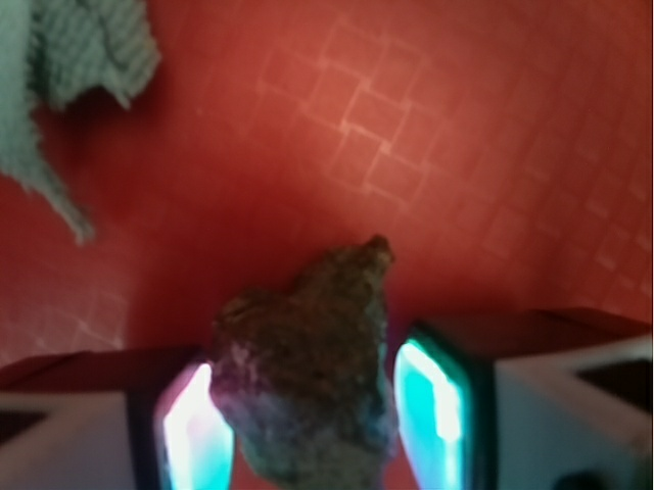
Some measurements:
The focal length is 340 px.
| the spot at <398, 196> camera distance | 2.5 inches |
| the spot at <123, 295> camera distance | 2.5 inches |
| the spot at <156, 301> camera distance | 2.5 inches |
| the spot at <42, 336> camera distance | 2.5 inches |
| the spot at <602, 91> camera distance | 2.4 inches |
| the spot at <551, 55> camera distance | 2.3 inches |
